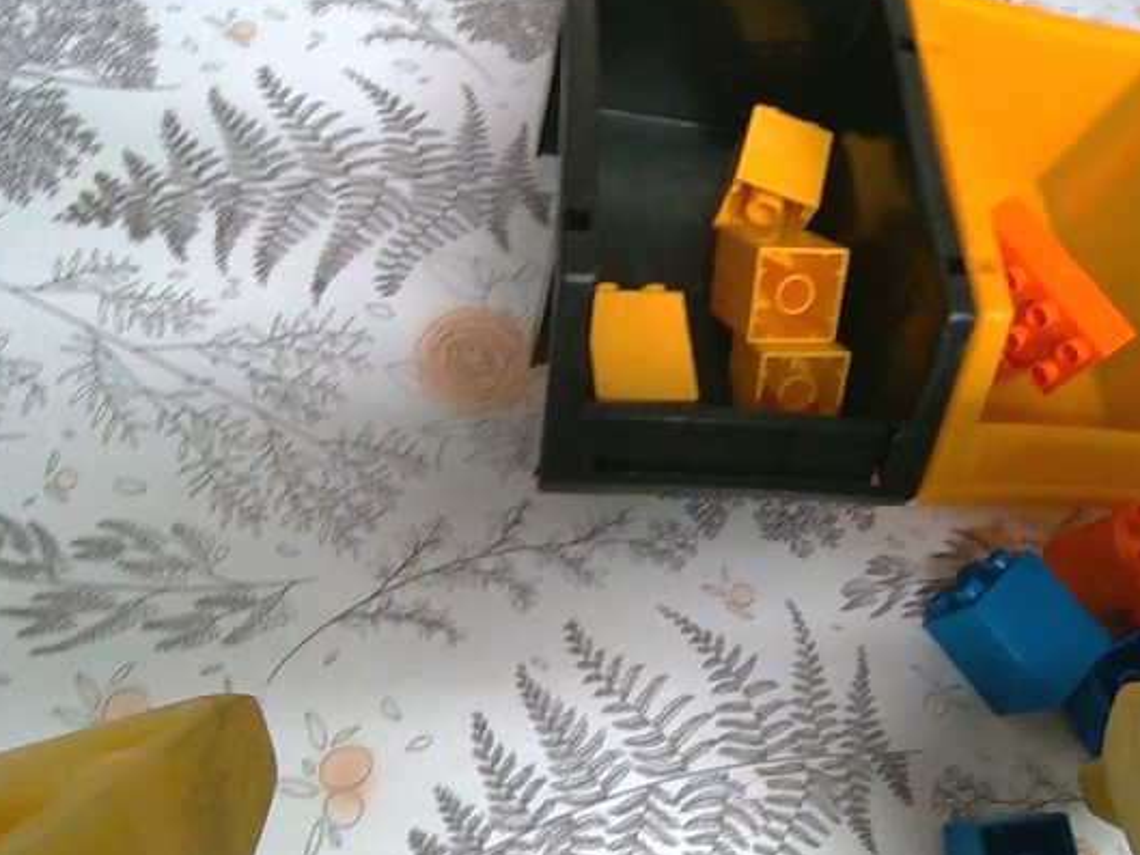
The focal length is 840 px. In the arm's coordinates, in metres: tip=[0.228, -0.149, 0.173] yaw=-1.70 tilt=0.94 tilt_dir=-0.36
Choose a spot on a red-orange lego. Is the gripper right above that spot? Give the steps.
Red-orange lego: pixel (1059, 304)
Spot straight below the gripper: (522, 788)
Gap right in the picture ≈ 0.162 m
Gap up in the picture ≈ 0.145 m
Picture right, in the arm's axes = (cos(yaw), sin(yaw)) = (cos(-1.70), sin(-1.70)) = (-0.129, -0.992)
Picture up, in the arm's axes = (-sin(yaw), cos(yaw)) = (0.992, -0.129)
Move = gap right × picture right + gap up × picture up = 0.162 × (-0.129, -0.992) + 0.145 × (0.992, -0.129) = (0.123, -0.179) m
Goal = tip + move = (0.228, -0.149) + (0.123, -0.179) = (0.351, -0.328) m
Distance to move = √(0.123² + (-0.179)²) = 0.217 m
Lined up (within 0.02 m)? 0.217 ≥ 0.02, so no
